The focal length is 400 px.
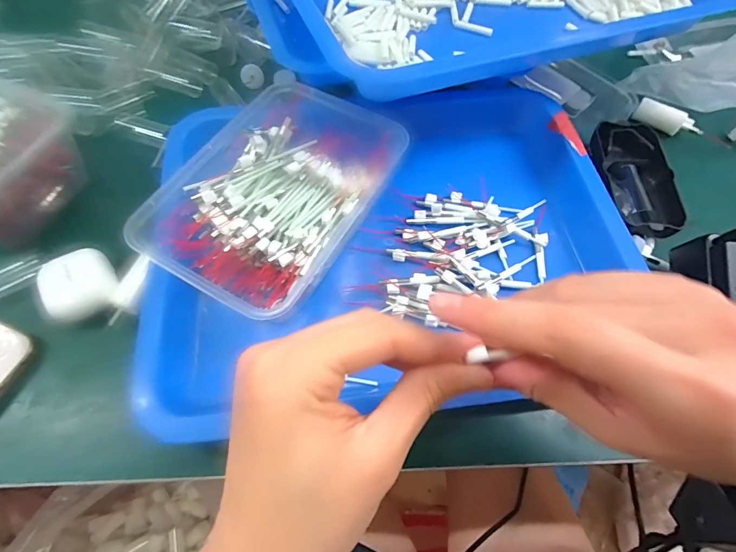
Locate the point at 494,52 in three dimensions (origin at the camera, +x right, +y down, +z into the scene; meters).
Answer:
(0.096, -0.170, 0.302)

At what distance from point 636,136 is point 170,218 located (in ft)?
1.218

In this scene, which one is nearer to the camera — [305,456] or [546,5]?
[305,456]

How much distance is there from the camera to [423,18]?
31.5 centimetres

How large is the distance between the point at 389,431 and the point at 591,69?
43.2 centimetres

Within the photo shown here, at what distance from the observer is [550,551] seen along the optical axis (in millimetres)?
396

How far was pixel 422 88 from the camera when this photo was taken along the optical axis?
285 mm

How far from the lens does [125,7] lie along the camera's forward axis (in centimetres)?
42.9

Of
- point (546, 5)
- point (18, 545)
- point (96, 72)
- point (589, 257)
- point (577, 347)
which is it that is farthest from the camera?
point (18, 545)

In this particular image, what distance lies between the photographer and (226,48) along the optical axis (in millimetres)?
404

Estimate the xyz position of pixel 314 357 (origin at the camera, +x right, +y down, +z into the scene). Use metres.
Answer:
(-0.018, 0.027, 0.130)

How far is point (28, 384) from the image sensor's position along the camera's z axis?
0.258 meters

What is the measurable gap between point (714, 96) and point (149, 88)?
53.3 cm

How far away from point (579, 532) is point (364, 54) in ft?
1.700

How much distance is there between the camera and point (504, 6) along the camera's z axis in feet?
1.090

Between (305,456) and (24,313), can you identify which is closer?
(305,456)

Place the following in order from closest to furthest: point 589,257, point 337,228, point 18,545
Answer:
point 337,228 → point 589,257 → point 18,545

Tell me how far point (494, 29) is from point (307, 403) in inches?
12.80

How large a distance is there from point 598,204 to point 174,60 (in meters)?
0.409

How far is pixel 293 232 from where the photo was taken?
26.2 centimetres

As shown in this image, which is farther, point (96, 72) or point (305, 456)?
point (96, 72)

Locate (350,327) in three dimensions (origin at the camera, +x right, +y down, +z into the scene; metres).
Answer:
(-0.006, 0.018, 0.140)

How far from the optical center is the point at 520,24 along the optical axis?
321 millimetres
